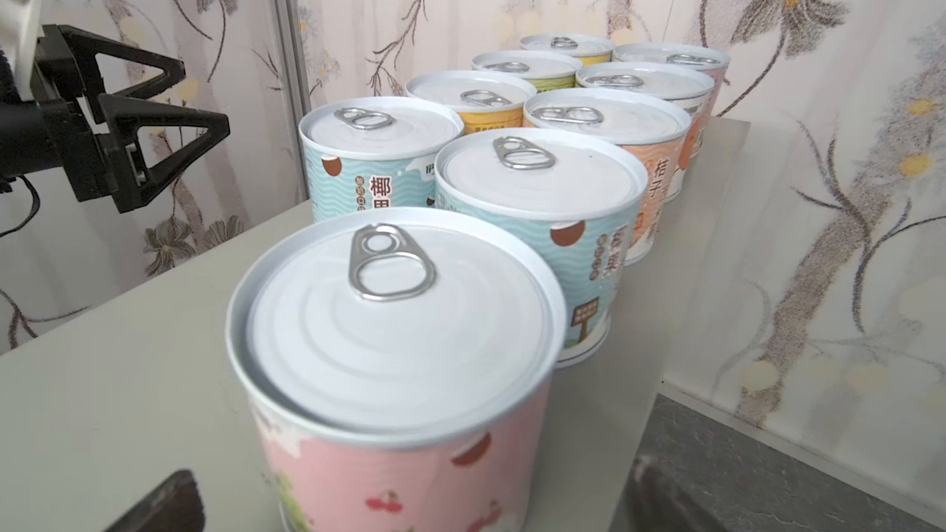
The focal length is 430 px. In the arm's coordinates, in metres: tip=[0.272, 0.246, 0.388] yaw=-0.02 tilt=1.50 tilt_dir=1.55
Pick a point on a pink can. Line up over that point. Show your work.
Pink can: pixel (399, 316)
Going straight down, the gripper lands at: (408, 495)
Gap right in the image: about 0.000 m
Gap up in the image: about 0.021 m
Image right, in the arm's axes = (cos(yaw), sin(yaw)) = (cos(-0.02), sin(-0.02)) = (1.000, -0.020)
Image up, in the arm's axes = (-sin(yaw), cos(yaw)) = (0.020, 1.000)
Move = gap right * image right + gap up * image up = 0.000 * (1.000, -0.020) + 0.021 * (0.020, 1.000) = (0.000, 0.021) m
Target = tip + move = (0.272, 0.246) + (0.000, 0.021) = (0.272, 0.267) m
Length of the move = sqrt(0.000^2 + 0.021^2) = 0.021 m
Lined up to begin with (within 0.02 m)? 0.021 >= 0.02, so no
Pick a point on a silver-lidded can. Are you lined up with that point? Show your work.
Silver-lidded can: pixel (547, 69)
Going straight down, the gripper lands at: (408, 495)
Gap right in the image: about 0.095 m
Gap up in the image: about 0.249 m
Image right, in the arm's axes = (cos(yaw), sin(yaw)) = (cos(-0.02), sin(-0.02)) = (1.000, -0.020)
Image up, in the arm's axes = (-sin(yaw), cos(yaw)) = (0.020, 1.000)
Move = gap right * image right + gap up * image up = 0.095 * (1.000, -0.020) + 0.249 * (0.020, 1.000) = (0.100, 0.247) m
Target = tip + move = (0.272, 0.246) + (0.100, 0.247) = (0.372, 0.493) m
Length of the move = sqrt(0.100^2 + 0.247^2) = 0.266 m
Lined up (within 0.02 m)? 0.266 >= 0.02, so no
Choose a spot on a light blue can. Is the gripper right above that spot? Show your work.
Light blue can: pixel (373, 141)
Going straight down, the gripper lands at: (408, 495)
Gap right in the image: about -0.014 m
Gap up in the image: about 0.130 m
Image right, in the arm's axes = (cos(yaw), sin(yaw)) = (cos(-0.02), sin(-0.02)) = (1.000, -0.020)
Image up, in the arm's axes = (-sin(yaw), cos(yaw)) = (0.020, 1.000)
Move = gap right * image right + gap up * image up = -0.014 * (1.000, -0.020) + 0.130 * (0.020, 1.000) = (-0.011, 0.130) m
Target = tip + move = (0.272, 0.246) + (-0.011, 0.130) = (0.261, 0.376) m
Length of the move = sqrt((-0.011)^2 + 0.130^2) = 0.130 m
Lined up (within 0.02 m)? 0.130 >= 0.02, so no
